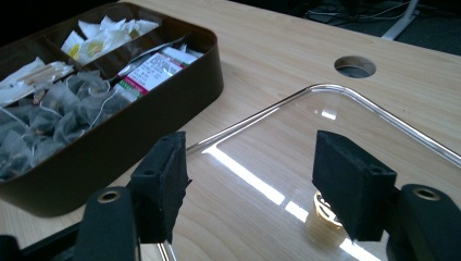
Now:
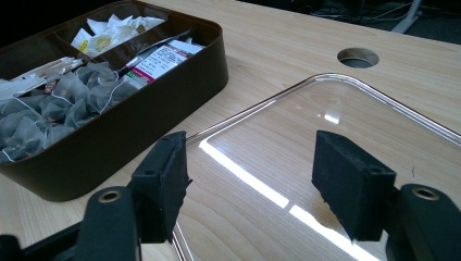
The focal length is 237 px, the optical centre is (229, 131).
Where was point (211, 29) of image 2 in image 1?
[206, 37]
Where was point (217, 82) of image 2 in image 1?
[212, 91]
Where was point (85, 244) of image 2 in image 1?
on the gripper
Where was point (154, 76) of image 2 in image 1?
[147, 87]
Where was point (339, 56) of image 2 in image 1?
[336, 64]
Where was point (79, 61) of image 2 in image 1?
[70, 68]
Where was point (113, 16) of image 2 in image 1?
[106, 18]
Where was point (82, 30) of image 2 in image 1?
[73, 33]
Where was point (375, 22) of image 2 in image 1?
[373, 21]
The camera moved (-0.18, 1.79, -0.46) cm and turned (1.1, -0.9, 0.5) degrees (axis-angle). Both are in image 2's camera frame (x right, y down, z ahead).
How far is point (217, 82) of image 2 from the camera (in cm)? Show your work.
Same point in image 1: (212, 91)
Lens distortion: small
With the camera's turn undone = (212, 91) rotated by (-1.1, 0.9, -0.5) degrees = (215, 96)
Parallax in y = 96 - 82 = 14 px
Pixels from centre = 96 - 131 = -35 px
Depth = (focal length × move down - pixels from centre × move ahead) / parallax = (237 × 1.79 - (-35) × (-0.46)) / 14 = (424.23 - 16.1) / 14 = 408.13 / 14 = 29.2 cm
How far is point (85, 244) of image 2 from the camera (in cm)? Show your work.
Same point in image 1: it moves with the camera, so can't triangulate
Depth ≈ 5.0 cm
